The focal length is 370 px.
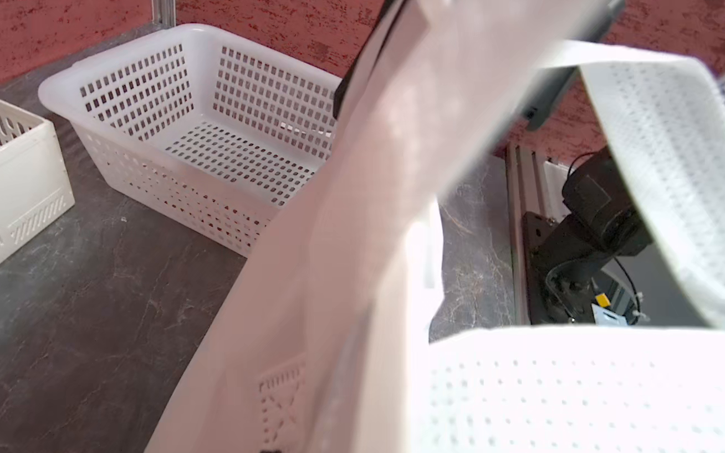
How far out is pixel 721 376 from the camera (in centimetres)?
7.7

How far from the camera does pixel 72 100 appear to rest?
312mm

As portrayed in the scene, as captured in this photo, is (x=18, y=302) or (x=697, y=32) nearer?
(x=18, y=302)

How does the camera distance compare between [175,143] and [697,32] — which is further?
[697,32]

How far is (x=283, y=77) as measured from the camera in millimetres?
475

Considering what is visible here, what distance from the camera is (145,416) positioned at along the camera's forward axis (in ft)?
0.785

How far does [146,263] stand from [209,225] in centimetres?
6.9

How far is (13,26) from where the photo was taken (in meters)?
0.456

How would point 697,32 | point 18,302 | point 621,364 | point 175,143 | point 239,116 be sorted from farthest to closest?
point 697,32 > point 239,116 > point 175,143 > point 18,302 > point 621,364

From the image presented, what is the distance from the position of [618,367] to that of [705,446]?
0.60 inches

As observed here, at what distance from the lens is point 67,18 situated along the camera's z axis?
1.756 feet

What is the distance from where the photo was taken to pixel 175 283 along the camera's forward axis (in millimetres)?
323

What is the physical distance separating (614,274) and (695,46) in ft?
1.110

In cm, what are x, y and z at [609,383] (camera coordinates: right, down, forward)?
(4.4, 2.8, 7.7)

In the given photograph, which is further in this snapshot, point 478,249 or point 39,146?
point 478,249

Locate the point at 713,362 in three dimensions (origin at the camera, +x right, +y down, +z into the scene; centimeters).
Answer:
(6.1, 2.3, 7.8)

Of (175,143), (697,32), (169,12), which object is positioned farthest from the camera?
(169,12)

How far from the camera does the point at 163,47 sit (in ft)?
1.387

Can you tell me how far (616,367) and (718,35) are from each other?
75.6 centimetres

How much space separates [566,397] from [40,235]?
41.3 cm

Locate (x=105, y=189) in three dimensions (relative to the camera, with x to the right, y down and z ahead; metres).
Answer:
(-0.284, -0.039, 0.370)

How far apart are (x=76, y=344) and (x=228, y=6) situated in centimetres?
68.1

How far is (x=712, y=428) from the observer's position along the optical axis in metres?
0.073
